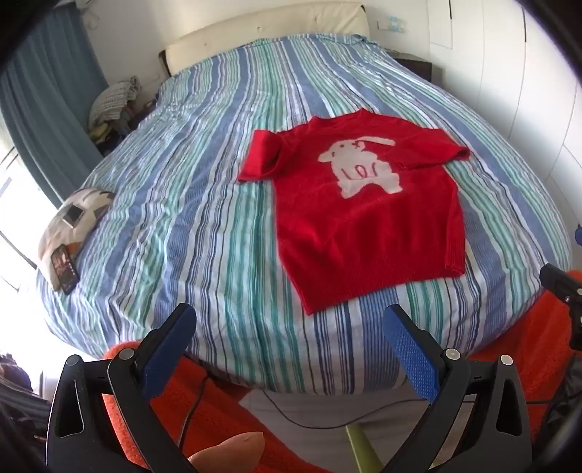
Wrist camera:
[INFO] the spot at (446,318) to the striped bedcover seen at (181,219) dist: 487 millimetres
[INFO] viewer distance to the spot at (401,405): 524 millimetres
[INFO] measured distance the spot at (354,166) to the red sweater seen at (363,219): 144 millimetres
[INFO] lens-to-red sweater seen at (363,219) distance: 309 millimetres
[INFO] the striped bedcover seen at (181,219) distance from viewpoint: 415 millimetres
[INFO] the spot at (262,63)/the spot at (442,91) closer to camera: The spot at (442,91)
[INFO] distance from camera to the spot at (469,182): 337 millimetres
